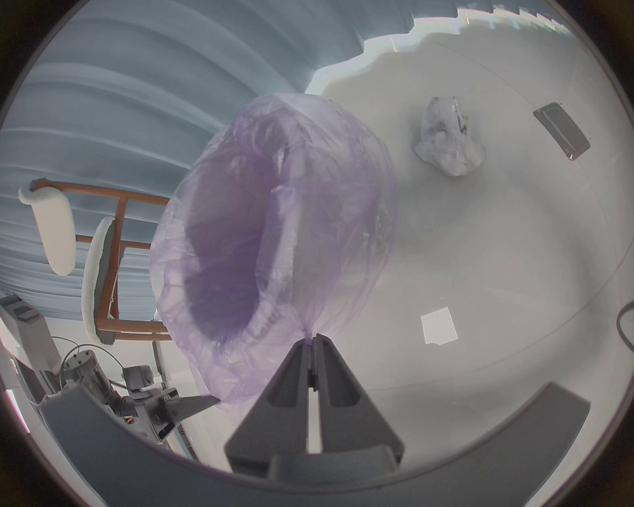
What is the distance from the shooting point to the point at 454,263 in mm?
208

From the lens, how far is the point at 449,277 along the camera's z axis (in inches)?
8.34

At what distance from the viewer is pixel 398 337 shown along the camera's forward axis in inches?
9.72

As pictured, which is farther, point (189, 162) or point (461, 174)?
point (189, 162)

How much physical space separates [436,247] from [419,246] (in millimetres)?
28

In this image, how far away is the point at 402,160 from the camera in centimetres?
25.9

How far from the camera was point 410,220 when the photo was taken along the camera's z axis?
256 mm

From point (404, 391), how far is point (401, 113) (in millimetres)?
512

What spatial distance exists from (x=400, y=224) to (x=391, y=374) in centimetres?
25.7

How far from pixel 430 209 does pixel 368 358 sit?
0.899 ft

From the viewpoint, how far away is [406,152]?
0.252 metres

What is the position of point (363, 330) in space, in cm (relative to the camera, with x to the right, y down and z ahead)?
(8.7, 13.7, 28.6)

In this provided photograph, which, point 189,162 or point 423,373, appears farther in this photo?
point 189,162

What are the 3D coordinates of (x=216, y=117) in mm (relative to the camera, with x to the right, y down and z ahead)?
(-281, -391, 364)

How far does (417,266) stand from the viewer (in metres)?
0.245

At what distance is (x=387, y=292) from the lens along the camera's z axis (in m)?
0.269

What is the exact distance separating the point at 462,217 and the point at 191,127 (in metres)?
0.757

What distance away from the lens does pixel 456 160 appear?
189 millimetres

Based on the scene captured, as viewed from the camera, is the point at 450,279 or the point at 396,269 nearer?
the point at 450,279

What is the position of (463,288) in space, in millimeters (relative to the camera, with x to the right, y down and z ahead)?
(214, 50, 196)

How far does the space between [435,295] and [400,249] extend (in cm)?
9.1
